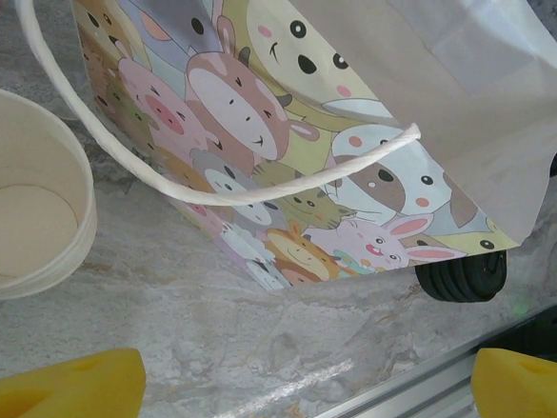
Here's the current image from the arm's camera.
[request] As the camera sees it, are both 'the gripper isn't left of the cream-lined cup at pixel <45, 213>' and 'the cream-lined cup at pixel <45, 213> isn't right of the gripper' true?
[reply] yes
[request] Would a gripper nudging the cream-lined cup at pixel <45, 213> straight to the image's vertical midline push it right or left?
[reply] right
